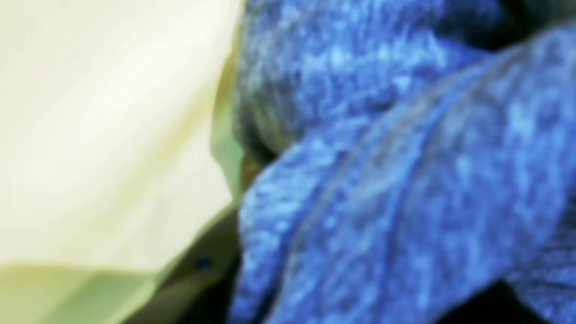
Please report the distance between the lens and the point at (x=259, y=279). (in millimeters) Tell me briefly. The point at (x=259, y=279) sits 81 millimeters from the camera.
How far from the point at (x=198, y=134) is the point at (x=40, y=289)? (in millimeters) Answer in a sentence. The distance from the point at (x=40, y=289) to the point at (x=198, y=134) is 48 millimeters.
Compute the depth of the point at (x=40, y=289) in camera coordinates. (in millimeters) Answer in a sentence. The camera is separated from the point at (x=40, y=289) by 111 millimeters.
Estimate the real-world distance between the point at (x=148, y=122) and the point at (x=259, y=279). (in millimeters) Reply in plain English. Straight-line distance, the point at (x=148, y=122) to the point at (x=259, y=279): 54 millimeters.
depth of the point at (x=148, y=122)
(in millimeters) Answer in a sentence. From the viewpoint of this photo, the point at (x=148, y=122) is 119 millimeters away.
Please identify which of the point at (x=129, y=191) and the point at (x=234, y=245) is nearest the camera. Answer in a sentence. For the point at (x=129, y=191) versus the point at (x=234, y=245), closer to the camera is the point at (x=234, y=245).
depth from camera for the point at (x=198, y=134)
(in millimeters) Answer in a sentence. In camera coordinates, the point at (x=198, y=134) has a depth of 123 millimeters.
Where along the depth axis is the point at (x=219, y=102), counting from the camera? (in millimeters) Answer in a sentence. The distance between the lens and the point at (x=219, y=102) is 125 millimeters.
